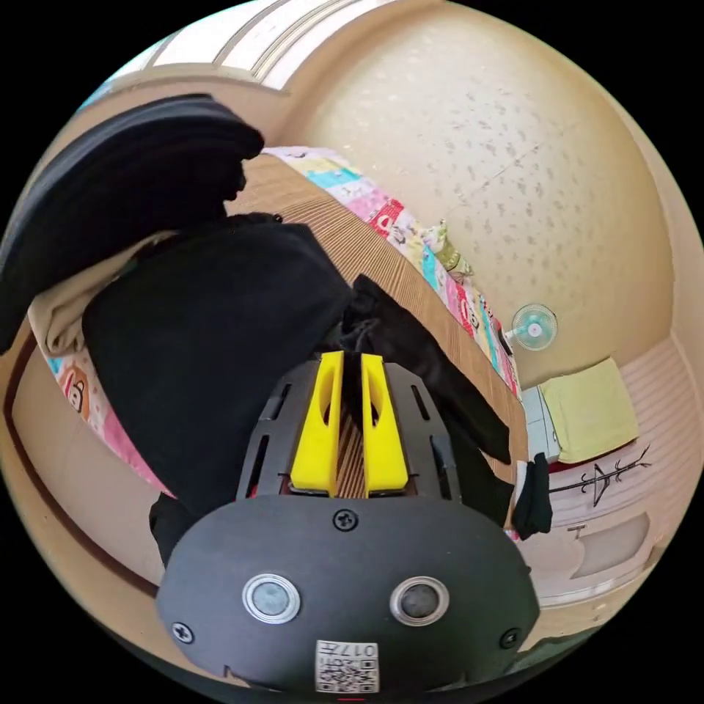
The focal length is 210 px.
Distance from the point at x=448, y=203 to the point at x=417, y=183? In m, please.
0.28
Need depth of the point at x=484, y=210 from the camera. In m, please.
1.14
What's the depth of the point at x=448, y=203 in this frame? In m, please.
1.21
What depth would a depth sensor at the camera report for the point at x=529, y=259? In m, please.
1.23
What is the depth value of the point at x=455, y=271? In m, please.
1.31
